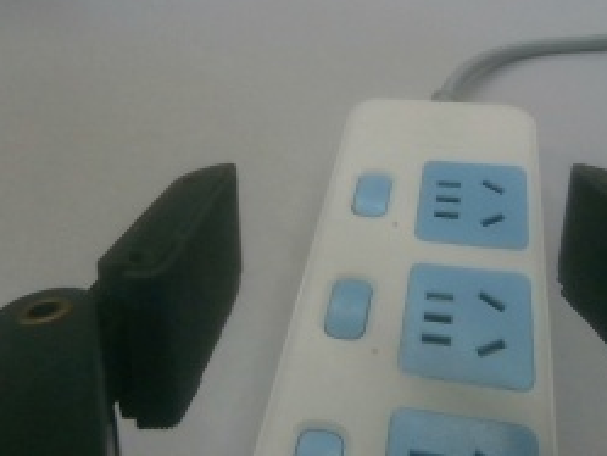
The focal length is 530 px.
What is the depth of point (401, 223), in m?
0.167
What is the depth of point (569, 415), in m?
0.154
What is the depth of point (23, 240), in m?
0.211
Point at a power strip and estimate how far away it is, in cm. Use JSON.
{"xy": [415, 371], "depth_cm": 13.5}
